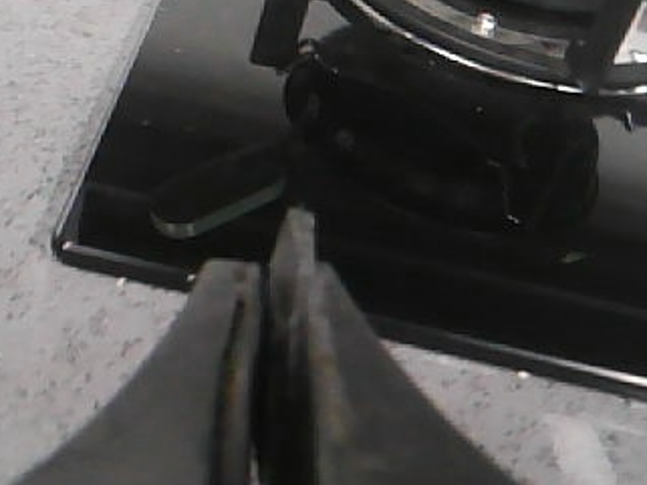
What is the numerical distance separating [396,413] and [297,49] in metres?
0.296

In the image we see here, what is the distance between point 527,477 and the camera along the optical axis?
242 mm

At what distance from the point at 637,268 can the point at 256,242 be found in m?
0.120

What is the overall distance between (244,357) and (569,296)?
0.205m

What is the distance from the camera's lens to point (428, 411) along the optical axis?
0.294 ft

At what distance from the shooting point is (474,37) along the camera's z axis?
0.385m

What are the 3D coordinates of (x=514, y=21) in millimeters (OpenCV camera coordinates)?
(79, -91, 402)

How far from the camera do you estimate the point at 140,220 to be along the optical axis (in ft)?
0.891

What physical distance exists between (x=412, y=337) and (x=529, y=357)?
0.031 metres

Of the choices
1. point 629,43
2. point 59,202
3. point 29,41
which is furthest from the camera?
point 629,43

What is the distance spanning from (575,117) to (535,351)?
0.137m

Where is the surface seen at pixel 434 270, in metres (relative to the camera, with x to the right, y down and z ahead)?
(0.032, 0.008, 0.288)

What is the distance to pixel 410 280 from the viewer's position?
11.10 inches

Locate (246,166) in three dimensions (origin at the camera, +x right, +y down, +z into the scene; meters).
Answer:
(-0.024, -0.024, 0.305)

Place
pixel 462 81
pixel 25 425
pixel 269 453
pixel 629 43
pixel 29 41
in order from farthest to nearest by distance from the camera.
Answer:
pixel 629 43 → pixel 462 81 → pixel 29 41 → pixel 25 425 → pixel 269 453

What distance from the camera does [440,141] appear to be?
34.4 centimetres

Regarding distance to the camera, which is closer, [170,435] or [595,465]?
[170,435]

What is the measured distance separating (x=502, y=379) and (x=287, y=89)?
5.30 inches

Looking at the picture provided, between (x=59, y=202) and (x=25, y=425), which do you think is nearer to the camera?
(x=25, y=425)

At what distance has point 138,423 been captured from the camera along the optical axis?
85mm

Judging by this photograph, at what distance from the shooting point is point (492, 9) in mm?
403

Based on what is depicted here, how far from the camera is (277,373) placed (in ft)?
0.373

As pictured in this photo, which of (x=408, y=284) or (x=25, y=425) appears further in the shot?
(x=408, y=284)
